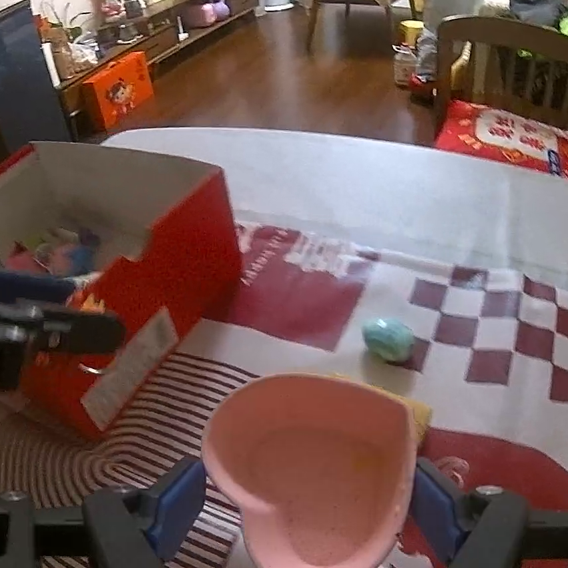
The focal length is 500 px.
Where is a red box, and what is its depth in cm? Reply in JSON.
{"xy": [168, 243], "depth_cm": 34.0}
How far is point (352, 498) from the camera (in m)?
0.142
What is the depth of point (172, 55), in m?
3.007
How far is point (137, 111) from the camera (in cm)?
252.8
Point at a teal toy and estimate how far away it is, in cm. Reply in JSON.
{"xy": [386, 337], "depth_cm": 35.9}
